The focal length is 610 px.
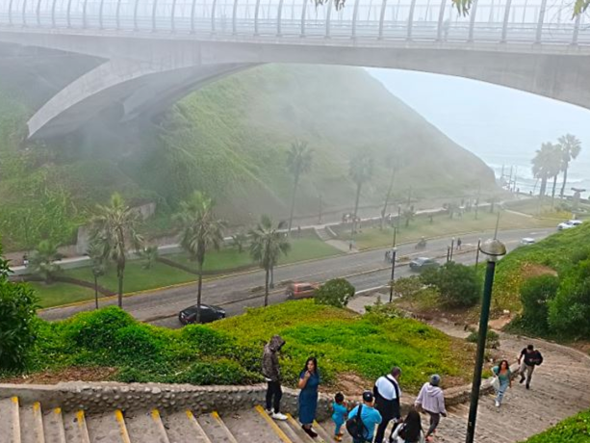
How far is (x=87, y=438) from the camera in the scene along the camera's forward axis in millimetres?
8377

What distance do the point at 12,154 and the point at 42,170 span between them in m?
3.20

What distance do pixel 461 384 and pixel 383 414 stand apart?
542cm

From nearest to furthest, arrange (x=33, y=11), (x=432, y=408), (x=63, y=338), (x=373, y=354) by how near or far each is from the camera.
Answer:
(x=432, y=408), (x=63, y=338), (x=373, y=354), (x=33, y=11)

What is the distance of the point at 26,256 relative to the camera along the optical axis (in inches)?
1325

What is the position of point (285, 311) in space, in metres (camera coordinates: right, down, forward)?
(-0.35, 3.29, 22.34)

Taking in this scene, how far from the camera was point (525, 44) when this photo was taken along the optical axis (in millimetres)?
23087

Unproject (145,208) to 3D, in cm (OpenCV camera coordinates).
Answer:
(-1001, -87, 4104)

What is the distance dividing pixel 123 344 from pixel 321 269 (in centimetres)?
3041

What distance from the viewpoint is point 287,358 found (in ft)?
43.1

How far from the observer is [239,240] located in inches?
1660

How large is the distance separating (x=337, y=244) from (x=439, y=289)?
2284 cm

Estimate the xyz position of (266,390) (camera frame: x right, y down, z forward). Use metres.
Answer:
(-0.50, 2.90, 10.51)

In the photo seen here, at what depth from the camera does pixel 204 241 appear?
29.1 metres

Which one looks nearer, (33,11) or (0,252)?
(0,252)

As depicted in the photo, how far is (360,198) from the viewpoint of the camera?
194 feet

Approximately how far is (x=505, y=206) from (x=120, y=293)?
52.5 meters

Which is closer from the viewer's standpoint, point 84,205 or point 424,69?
point 424,69

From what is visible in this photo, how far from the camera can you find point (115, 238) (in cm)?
2688

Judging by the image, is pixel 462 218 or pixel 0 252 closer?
pixel 0 252

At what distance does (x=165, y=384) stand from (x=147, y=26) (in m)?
30.3

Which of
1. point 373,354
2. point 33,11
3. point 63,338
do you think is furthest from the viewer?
point 33,11

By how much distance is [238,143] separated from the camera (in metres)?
57.1
